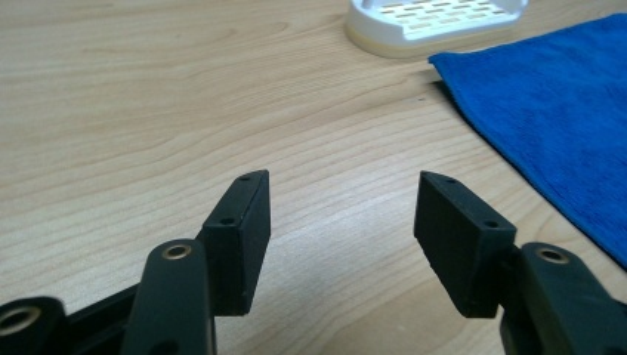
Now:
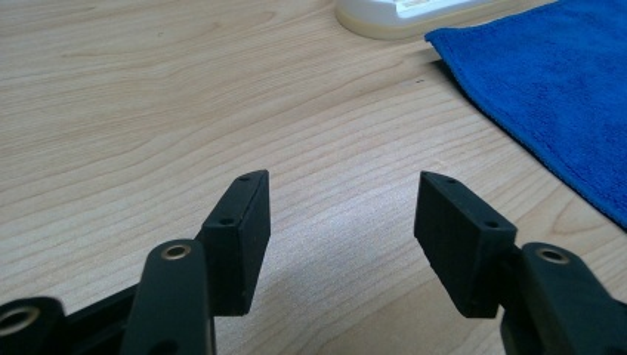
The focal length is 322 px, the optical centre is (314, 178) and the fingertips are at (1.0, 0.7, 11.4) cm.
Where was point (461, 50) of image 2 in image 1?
[460, 74]
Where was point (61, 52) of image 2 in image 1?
[82, 46]
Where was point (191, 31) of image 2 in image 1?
[209, 36]
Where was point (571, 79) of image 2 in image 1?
[554, 107]
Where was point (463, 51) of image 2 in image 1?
[462, 74]
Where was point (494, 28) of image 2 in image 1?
[489, 55]
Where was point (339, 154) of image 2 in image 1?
[349, 162]
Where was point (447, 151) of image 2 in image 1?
[445, 165]
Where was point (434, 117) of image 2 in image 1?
[434, 133]
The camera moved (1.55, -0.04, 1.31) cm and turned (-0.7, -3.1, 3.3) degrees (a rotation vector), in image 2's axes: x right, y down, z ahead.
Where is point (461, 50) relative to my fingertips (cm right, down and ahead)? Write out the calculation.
Same point in image 1: (460, 74)
Lens distortion: small
Corrected for the turn = (460, 74) rotated by (0.7, 3.1, -3.3) degrees = (476, 58)
Shift in x = 476 - 461 = 15 px
Pixels from centre = 476 - 314 = 162 px
Depth = (focal length * move right - pixels from centre * move ahead) / shift = (322 * 1.55 - 162 * 1.31) / 15 = (499.1 - 212.22) / 15 = 286.88 / 15 = 19.1 cm
Right of the camera = (x - centre x) * depth / focal length = (461 - 314) * 19.1 / 322 = 8.7 cm
Down from the camera = (y - centre y) * depth / focal length = (50 - 178) * 19.1 / 322 = -7.6 cm
Offset = (right, down, depth) - fingertips = (8.7, -7.6, 19.1) - (1.0, 0.7, 11.4) = (7.7, -8.3, 7.7) cm
Between the fingers? no
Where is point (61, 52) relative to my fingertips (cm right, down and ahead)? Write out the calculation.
Same point in image 1: (82, 46)
Lens distortion: small
Corrected for the turn = (82, 46) rotated by (0.7, 3.1, -3.3) degrees = (100, 59)
Shift in x = 100 - 61 = 39 px
Pixels from centre = 100 - 314 = -214 px
Depth = (focal length * move right - pixels from centre * move ahead) / shift = (322 * 1.55 - (-214) * 1.31) / 39 = (499.1 - (-280.34)) / 39 = 779.44 / 39 = 20.0 cm
Right of the camera: about -15.9 cm
Down from the camera: about -7.9 cm
Offset = (right, down, depth) - fingertips = (-15.9, -7.9, 20.0) - (1.0, 0.7, 11.4) = (-16.9, -8.6, 8.6) cm
Between the fingers? no
